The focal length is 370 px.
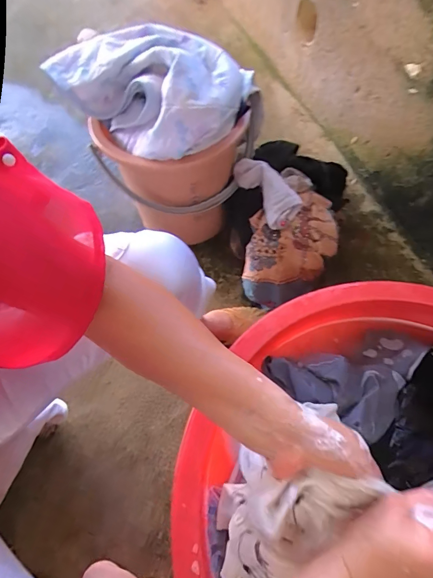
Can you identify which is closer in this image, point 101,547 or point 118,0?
point 101,547

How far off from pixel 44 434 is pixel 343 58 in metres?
0.988

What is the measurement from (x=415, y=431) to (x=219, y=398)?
1.448 feet

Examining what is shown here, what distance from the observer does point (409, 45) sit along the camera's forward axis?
0.664 m

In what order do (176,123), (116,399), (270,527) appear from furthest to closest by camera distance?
(116,399) → (176,123) → (270,527)

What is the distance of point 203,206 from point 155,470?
19.64 inches

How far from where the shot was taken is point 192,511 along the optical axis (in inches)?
20.76

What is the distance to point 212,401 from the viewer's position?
307 mm

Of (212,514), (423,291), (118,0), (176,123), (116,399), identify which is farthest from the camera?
(118,0)

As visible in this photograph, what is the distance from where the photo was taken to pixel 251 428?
0.306 meters

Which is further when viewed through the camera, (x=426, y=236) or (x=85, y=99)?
(x=426, y=236)

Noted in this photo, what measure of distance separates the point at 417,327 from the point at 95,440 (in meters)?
0.628

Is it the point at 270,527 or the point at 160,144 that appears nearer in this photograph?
the point at 270,527

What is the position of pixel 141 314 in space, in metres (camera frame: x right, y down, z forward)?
(-0.063, 0.021, 0.309)

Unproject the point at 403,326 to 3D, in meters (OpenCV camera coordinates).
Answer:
(0.339, 0.068, 0.668)

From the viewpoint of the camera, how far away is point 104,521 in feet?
2.065

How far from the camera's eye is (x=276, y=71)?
1057mm

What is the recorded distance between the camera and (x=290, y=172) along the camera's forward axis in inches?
29.66

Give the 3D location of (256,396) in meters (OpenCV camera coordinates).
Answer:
(0.034, 0.090, 0.308)

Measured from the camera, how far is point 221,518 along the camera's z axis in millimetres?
507

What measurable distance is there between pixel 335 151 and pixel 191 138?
530 mm

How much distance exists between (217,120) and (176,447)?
1.876ft

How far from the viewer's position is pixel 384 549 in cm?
27.1
